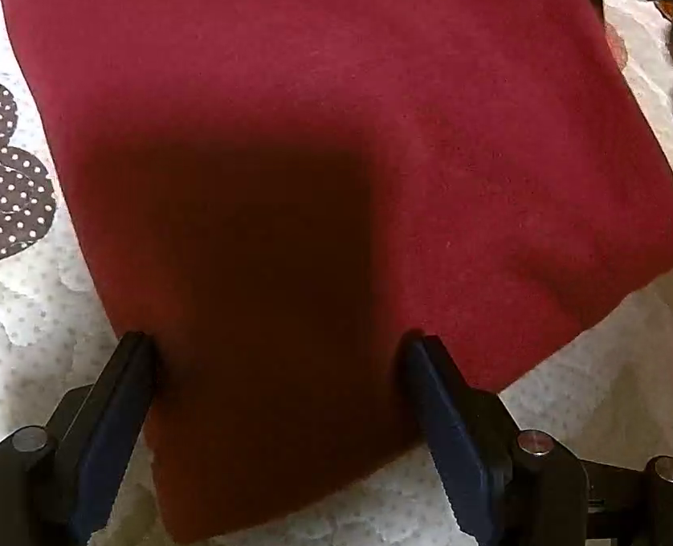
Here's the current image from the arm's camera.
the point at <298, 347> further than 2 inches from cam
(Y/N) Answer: Y
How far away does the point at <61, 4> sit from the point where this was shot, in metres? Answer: It's roughly 0.138 metres from the lens.
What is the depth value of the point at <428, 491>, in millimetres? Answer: About 138 millimetres.
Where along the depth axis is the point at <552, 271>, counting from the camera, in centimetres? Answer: Estimated at 14.3 centimetres.
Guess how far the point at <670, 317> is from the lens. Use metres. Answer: About 0.207 metres from the camera.
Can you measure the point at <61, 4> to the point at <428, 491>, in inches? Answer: 8.0 inches
